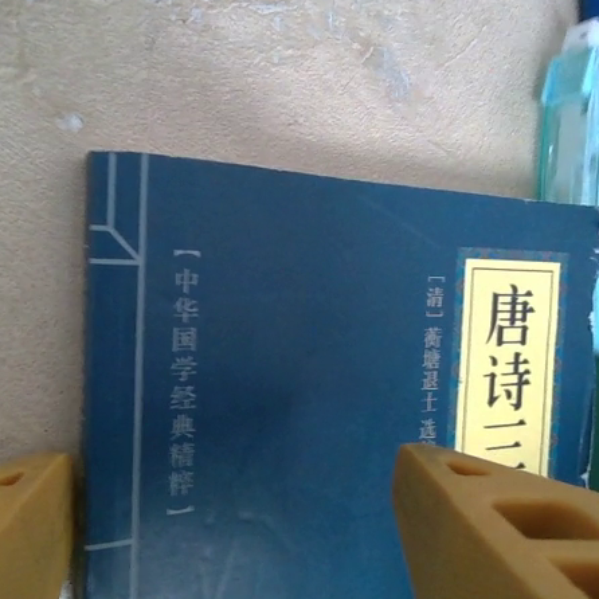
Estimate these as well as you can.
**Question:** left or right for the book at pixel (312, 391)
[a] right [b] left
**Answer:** [a] right

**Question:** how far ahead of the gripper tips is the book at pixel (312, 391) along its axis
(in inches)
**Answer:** 0.5 in

